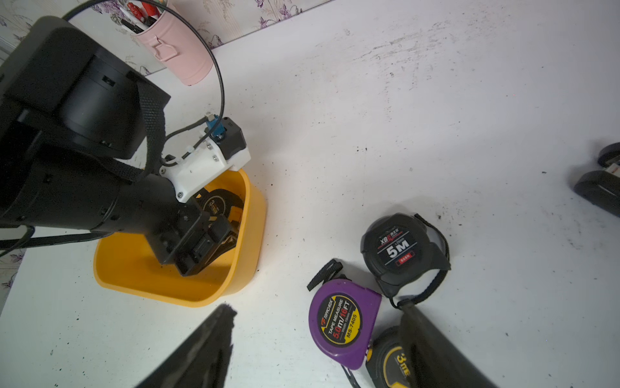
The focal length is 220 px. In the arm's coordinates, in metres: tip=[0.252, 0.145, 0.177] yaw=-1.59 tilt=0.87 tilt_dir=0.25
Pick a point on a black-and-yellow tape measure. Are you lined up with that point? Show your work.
Black-and-yellow tape measure: at (389, 362)
Where the gripper would land, going straight down: (355, 297)
Gap right in the picture ≈ 0.027 m
Gap up in the picture ≈ -0.049 m
Picture right, in the arm's axes = (cos(yaw), sin(yaw)) = (cos(-1.59), sin(-1.59)) = (-0.019, -1.000)
Picture up, in the arm's axes = (-sin(yaw), cos(yaw)) = (1.000, -0.019)
Move = gap right × picture right + gap up × picture up = 0.027 × (-0.019, -1.000) + (-0.049) × (1.000, -0.019) = (-0.050, -0.026) m
Goal = tip + move = (0.252, 0.145) + (-0.050, -0.026) = (0.202, 0.119) m
Length of the move = √((-0.050)² + (-0.026)²) = 0.056 m
Lined up (within 0.02 m)? 0.056 ≥ 0.02, so no
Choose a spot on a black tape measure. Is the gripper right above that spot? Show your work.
Black tape measure: at (398, 248)
Where the gripper would land, going straight down: (355, 297)
Gap right in the picture ≈ 0.047 m
Gap up in the picture ≈ 0.043 m
Picture right, in the arm's axes = (cos(yaw), sin(yaw)) = (cos(-1.59), sin(-1.59)) = (-0.019, -1.000)
Picture up, in the arm's axes = (-sin(yaw), cos(yaw)) = (1.000, -0.019)
Move = gap right × picture right + gap up × picture up = 0.047 × (-0.019, -1.000) + 0.043 × (1.000, -0.019) = (0.042, -0.048) m
Goal = tip + move = (0.252, 0.145) + (0.042, -0.048) = (0.294, 0.097) m
Length of the move = √(0.042² + (-0.048)²) = 0.064 m
Lined up (within 0.02 m)? 0.064 ≥ 0.02, so no
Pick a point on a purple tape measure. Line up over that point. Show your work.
Purple tape measure: at (338, 323)
Where the gripper would land, going straight down: (355, 297)
Gap right in the picture ≈ -0.018 m
Gap up in the picture ≈ -0.022 m
Picture right, in the arm's axes = (cos(yaw), sin(yaw)) = (cos(-1.59), sin(-1.59)) = (-0.019, -1.000)
Picture up, in the arm's axes = (-sin(yaw), cos(yaw)) = (1.000, -0.019)
Move = gap right × picture right + gap up × picture up = -0.018 × (-0.019, -1.000) + (-0.022) × (1.000, -0.019) = (-0.022, 0.018) m
Goal = tip + move = (0.252, 0.145) + (-0.022, 0.018) = (0.230, 0.163) m
Length of the move = √((-0.022)² + 0.018²) = 0.028 m
Lined up before the move (within 0.02 m)? 0.028 ≥ 0.02, so no
